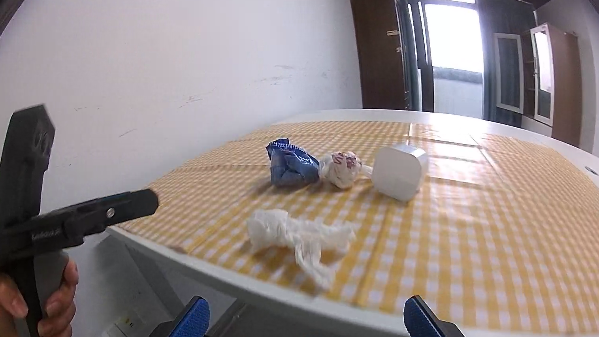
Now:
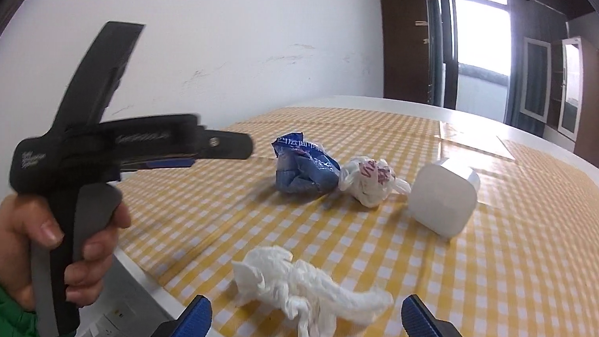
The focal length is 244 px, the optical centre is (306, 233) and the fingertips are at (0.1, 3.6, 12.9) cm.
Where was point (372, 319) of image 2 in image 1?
[346, 247]
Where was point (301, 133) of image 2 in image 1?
[287, 139]
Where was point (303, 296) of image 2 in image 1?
[297, 233]
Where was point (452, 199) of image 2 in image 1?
[404, 172]
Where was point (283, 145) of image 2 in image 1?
[274, 148]
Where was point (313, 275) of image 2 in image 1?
[302, 222]
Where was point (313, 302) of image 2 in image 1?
[304, 240]
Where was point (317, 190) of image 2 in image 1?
[302, 180]
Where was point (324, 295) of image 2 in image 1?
[311, 230]
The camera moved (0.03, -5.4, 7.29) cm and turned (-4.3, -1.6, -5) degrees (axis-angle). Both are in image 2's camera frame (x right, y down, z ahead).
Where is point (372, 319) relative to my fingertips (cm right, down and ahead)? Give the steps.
Match in image 1: (346, 247)
Lens distortion: small
Without the rotation = (346, 247) rotated by (4.3, 1.6, 5) degrees = (352, 232)
Disparity in y = 232 − 319 = -87 px
Pixels from centre = 232 − 233 = -1 px
Depth = (focal length × move down − pixels from centre × move ahead) ÷ disparity = (244 × (-5.4) − (-1) × 7.29) ÷ (-87) = (-1317.6 − (-7.29)) ÷ (-87) = -1310.31 ÷ (-87) = 15.1 cm
Right of the camera ≈ 4.4 cm
Down from the camera ≈ 5.7 cm
From the fingertips = (right, down, depth) − fingertips = (4.4, 5.7, 15.1) − (0.1, 3.6, 12.9) = (4.3, 2.1, 2.2) cm
If I closed now, would that point be between the fingertips? no
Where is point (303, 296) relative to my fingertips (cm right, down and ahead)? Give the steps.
Match in image 1: (297, 233)
Lens distortion: small
Without the rotation = (297, 233) rotated by (4.3, 1.6, 5) degrees = (305, 214)
Disparity in y = 214 − 296 = -82 px
Pixels from centre = 214 − 233 = -19 px
Depth = (focal length × move down − pixels from centre × move ahead) ÷ disparity = (244 × (-5.4) − (-19) × 7.29) ÷ (-82) = (-1317.6 − (-138.51)) ÷ (-82) = -1179.09 ÷ (-82) = 14.4 cm
Right of the camera = (x − centre x) × depth ÷ focal length = (303 − 306) × 14.4 ÷ 244 = -0.2 cm
Down from the camera = (y − centre y) × depth ÷ focal length = (296 − 233) × 14.4 ÷ 244 = 3.7 cm
From the fingertips = (right, down, depth) − fingertips = (-0.2, 3.7, 14.4) − (0.1, 3.6, 12.9) = (-0.3, 0.1, 1.5) cm
If I closed now, would that point be between the fingertips? maybe
